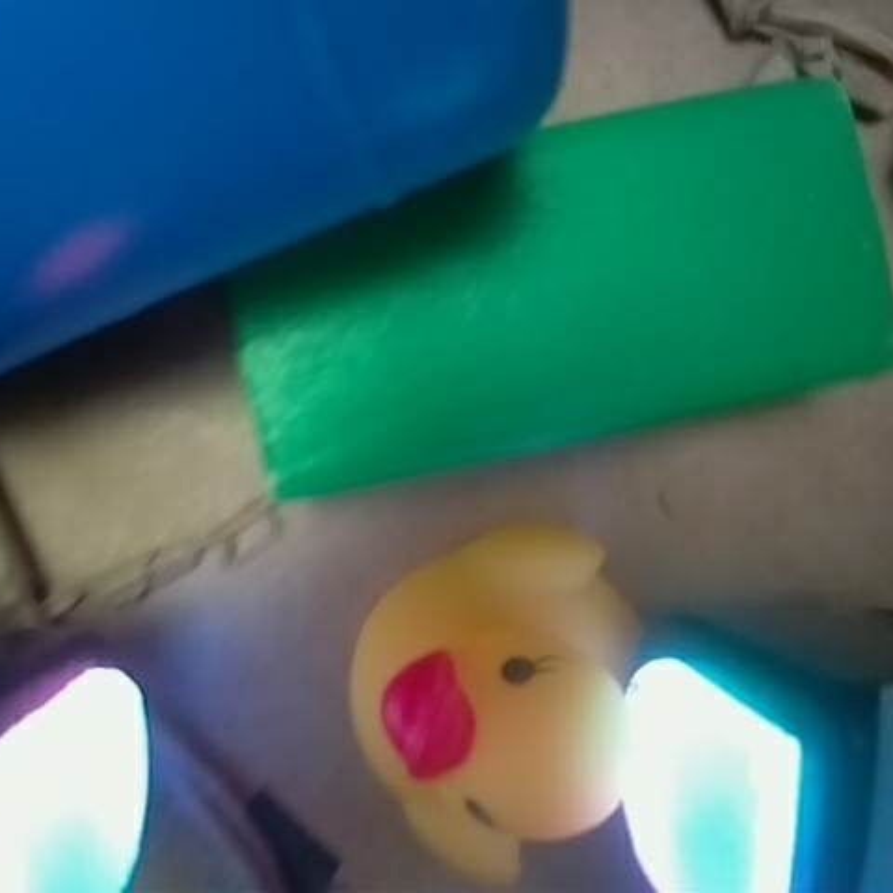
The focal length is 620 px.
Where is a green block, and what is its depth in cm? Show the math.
Location: (573, 307)
Edge pixels: (237, 355), (879, 217)
Apparent size = √((879 - 237)² + (355 - 217)²) = 657 px
Real size ≈ 6.1 cm
Depth = focal length · real size / apparent size = 620 · 6.1 / 657 = 5.8 cm
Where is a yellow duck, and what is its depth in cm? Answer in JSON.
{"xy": [508, 715], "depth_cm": 5.1}
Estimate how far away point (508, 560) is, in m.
0.06
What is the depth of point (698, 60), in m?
0.07
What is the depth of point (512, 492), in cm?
7.1
